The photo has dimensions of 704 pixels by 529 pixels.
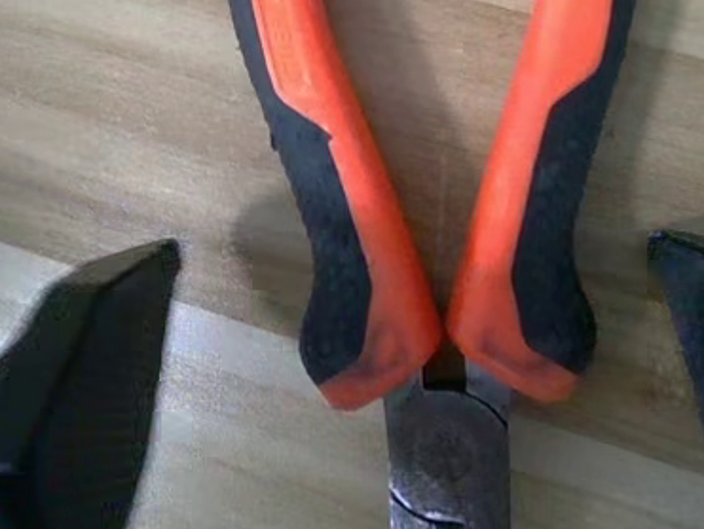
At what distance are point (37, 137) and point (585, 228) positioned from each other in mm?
88

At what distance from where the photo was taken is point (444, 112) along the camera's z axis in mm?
110

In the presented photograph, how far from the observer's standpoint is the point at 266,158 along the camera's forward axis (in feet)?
0.378

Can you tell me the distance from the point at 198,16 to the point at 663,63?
7.1 cm

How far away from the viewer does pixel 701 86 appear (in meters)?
0.106

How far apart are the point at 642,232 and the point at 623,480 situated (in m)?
0.035

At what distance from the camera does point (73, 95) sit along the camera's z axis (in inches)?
4.74

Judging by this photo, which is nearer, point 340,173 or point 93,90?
point 340,173

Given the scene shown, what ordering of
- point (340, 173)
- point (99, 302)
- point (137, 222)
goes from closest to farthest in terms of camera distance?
point (99, 302), point (340, 173), point (137, 222)

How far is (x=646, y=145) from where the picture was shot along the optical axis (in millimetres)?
107

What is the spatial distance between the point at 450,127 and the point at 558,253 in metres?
0.026

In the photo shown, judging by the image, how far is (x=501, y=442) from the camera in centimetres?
10.1

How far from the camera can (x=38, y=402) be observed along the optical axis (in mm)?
67

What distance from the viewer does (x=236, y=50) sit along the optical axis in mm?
116

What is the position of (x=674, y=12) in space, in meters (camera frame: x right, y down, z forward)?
(0.046, -0.036, 0.106)

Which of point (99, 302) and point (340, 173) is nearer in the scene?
point (99, 302)

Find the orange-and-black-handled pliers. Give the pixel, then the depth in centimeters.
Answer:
(536, 107), 9.7 centimeters

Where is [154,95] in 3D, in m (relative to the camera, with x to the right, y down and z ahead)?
(-0.032, -0.027, 0.118)
